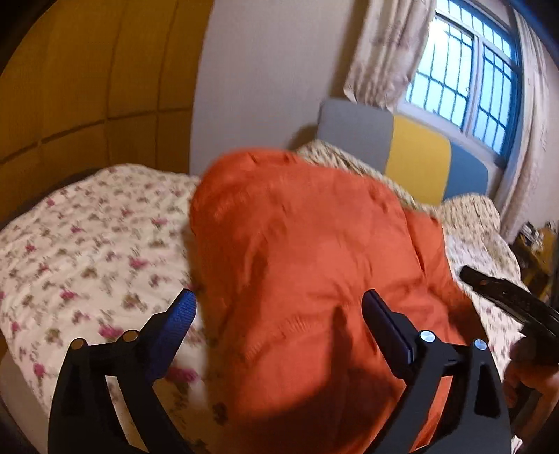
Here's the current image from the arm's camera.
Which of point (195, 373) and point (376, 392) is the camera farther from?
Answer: point (195, 373)
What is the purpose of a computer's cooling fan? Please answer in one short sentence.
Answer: It moves air through the computer to carry heat away from its components.
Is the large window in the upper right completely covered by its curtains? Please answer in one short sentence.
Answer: No, part of the window is left uncovered.
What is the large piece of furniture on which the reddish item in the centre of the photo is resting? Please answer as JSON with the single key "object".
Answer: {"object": "bed"}
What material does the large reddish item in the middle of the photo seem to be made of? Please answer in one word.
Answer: Fabric
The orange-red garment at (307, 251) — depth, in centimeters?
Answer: 14.8 centimeters
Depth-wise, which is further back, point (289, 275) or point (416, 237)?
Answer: point (416, 237)
